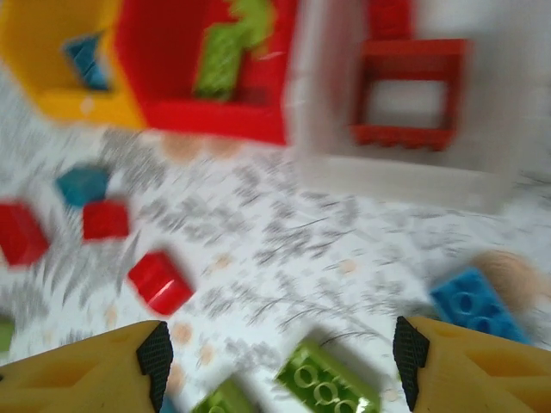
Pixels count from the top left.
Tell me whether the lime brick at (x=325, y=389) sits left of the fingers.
No

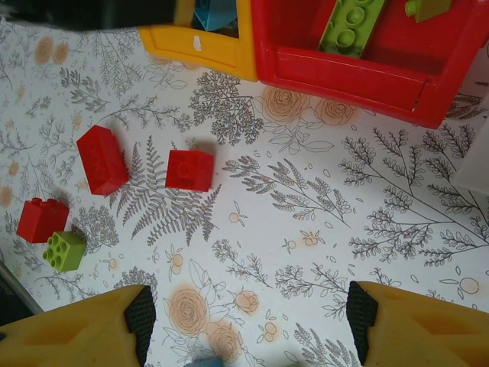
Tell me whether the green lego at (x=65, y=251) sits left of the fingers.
Yes

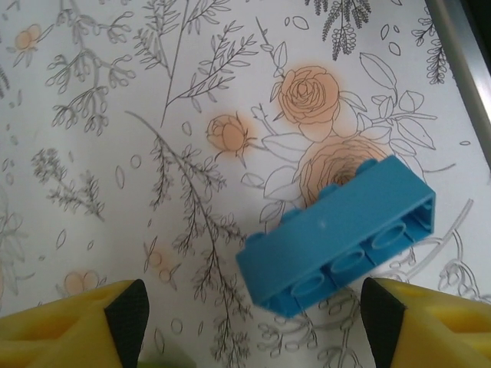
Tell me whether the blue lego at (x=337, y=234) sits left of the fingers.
No

